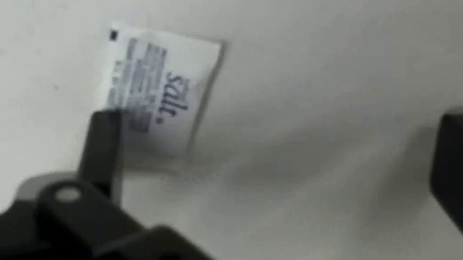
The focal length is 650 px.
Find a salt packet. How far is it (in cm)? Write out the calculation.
Pixel: (167, 69)
Edges: (97, 91), (202, 111)
Apparent size = √((202 - 97)² + (111 - 91)²) = 107 px
Physical size ≈ 2.6 cm
Distance from the camera = focal length × physical size / apparent size = 650 × 2.6 / 107 = 15.8 cm
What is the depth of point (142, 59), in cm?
15.4
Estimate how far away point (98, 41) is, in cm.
15.2
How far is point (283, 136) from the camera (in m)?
0.16
